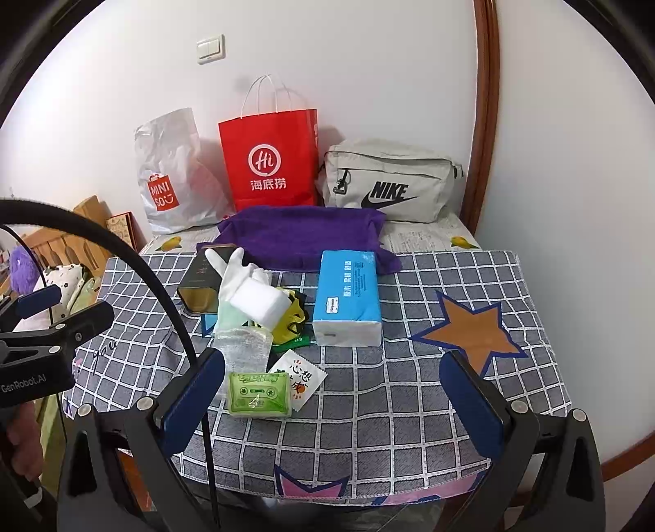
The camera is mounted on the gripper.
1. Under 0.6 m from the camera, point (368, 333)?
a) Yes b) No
a) Yes
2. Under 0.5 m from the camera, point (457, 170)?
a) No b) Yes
a) No
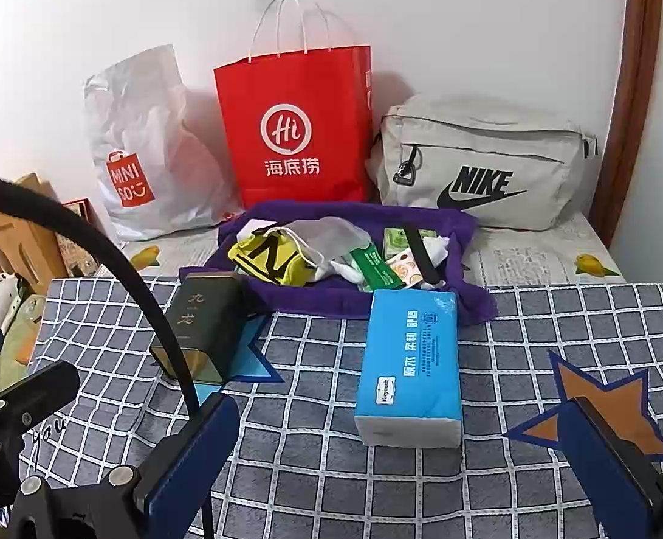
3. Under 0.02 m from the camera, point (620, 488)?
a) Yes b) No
b) No
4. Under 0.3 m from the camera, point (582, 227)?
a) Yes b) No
b) No
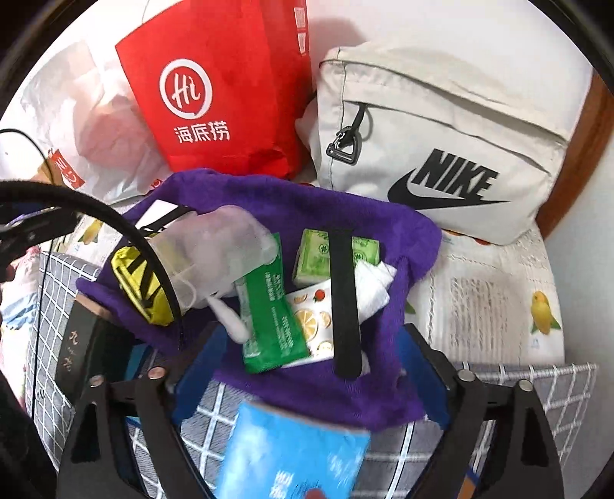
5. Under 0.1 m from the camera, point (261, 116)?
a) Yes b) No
b) No
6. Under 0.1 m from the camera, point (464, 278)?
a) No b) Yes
a) No
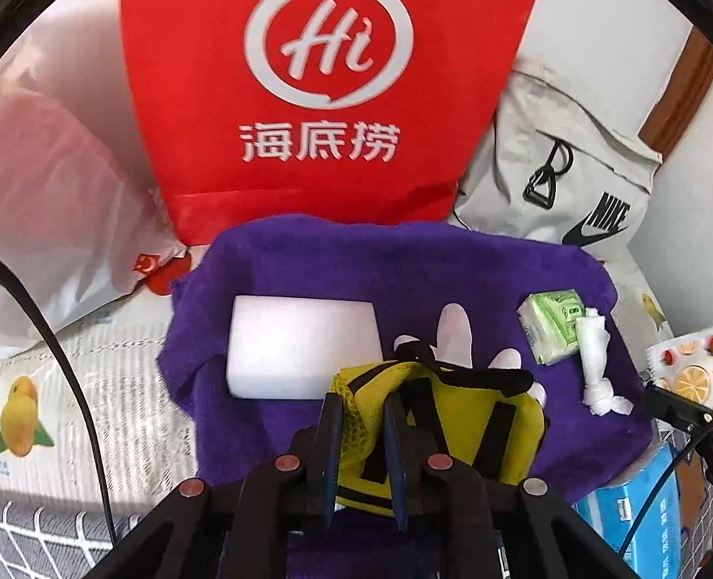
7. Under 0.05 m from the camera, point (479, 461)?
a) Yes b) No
b) No
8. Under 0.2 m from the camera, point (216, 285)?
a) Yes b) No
a) Yes
